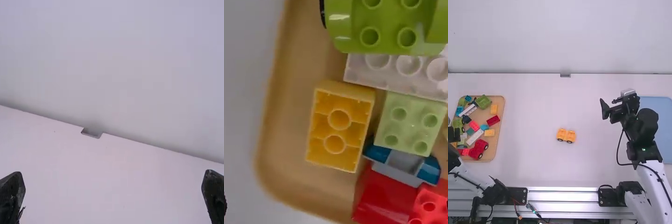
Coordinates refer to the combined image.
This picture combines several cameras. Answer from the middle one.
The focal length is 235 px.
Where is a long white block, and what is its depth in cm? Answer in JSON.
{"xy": [412, 71], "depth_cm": 13.0}
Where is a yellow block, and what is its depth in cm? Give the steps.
Position in the image: (340, 126)
Edge pixels: (328, 166), (347, 84)
Apparent span = sqrt((347 - 328)^2 + (166 - 84)^2) = 84 px
True span: about 5.3 cm
Depth = focal length * true span / apparent span = 235 * 5.3 / 84 = 14.8 cm
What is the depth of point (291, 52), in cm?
15.1
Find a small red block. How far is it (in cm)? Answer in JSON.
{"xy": [431, 209], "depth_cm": 15.5}
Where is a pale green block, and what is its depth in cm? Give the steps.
Position in the image: (411, 123)
Edge pixels: (380, 117), (438, 131)
Apparent span = sqrt((438 - 380)^2 + (131 - 117)^2) = 60 px
True span: about 3.5 cm
Depth = focal length * true span / apparent span = 235 * 3.5 / 60 = 13.7 cm
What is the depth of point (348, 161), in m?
0.147
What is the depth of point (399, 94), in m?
0.134
